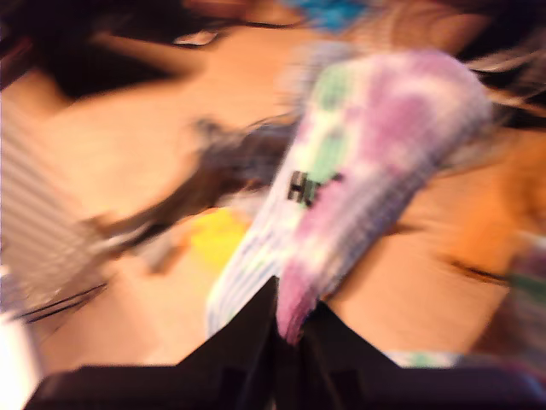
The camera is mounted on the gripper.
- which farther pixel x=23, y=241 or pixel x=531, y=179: pixel x=23, y=241
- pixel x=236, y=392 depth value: 6.5cm
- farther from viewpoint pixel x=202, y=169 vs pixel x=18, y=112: pixel x=18, y=112
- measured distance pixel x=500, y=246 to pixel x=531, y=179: 6.5cm
